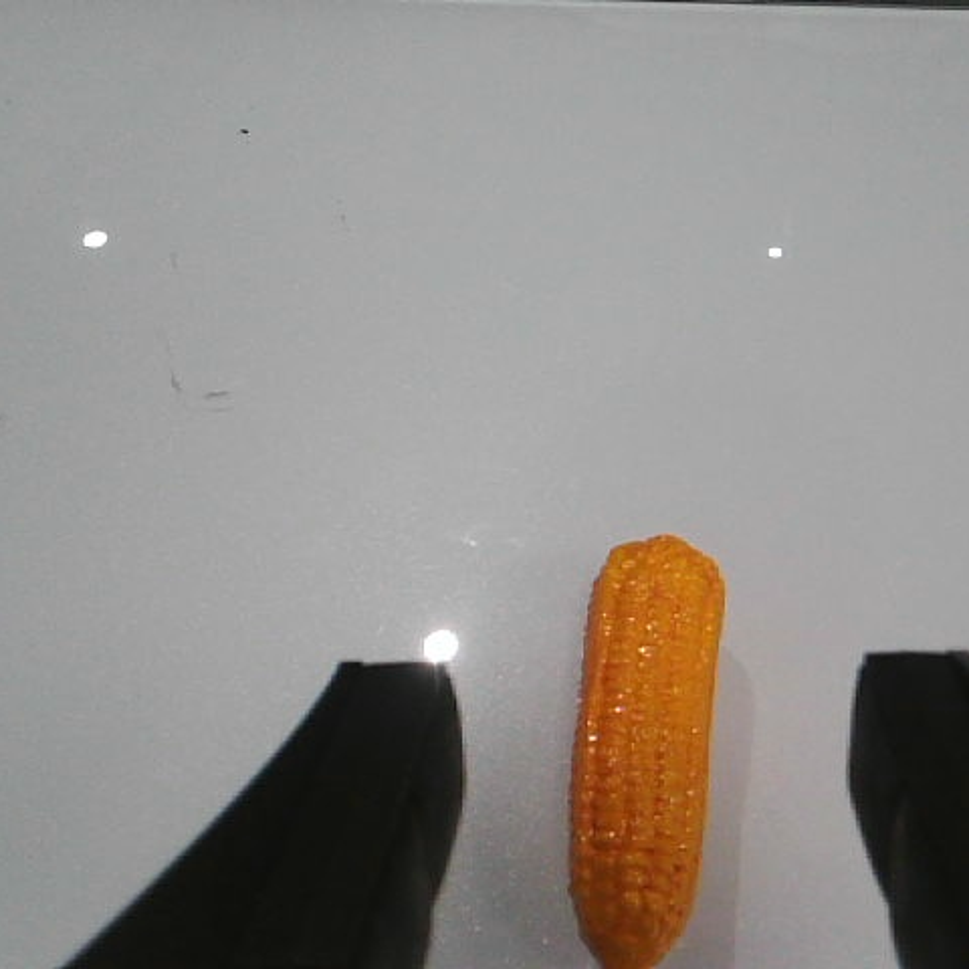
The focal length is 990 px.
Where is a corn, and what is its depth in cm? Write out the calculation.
Position in the image: (640, 778)
Edges: (576, 747), (707, 757)
Size in the image = sqrt((707 - 576)^2 + (757 - 747)^2) = 131 px
Actual size: about 3.9 cm
Distance from the camera = focal length * actual size / size in the image = 990 * 3.9 / 131 = 29.5 cm
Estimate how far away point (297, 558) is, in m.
0.38
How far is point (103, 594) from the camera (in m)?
0.37
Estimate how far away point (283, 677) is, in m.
0.35
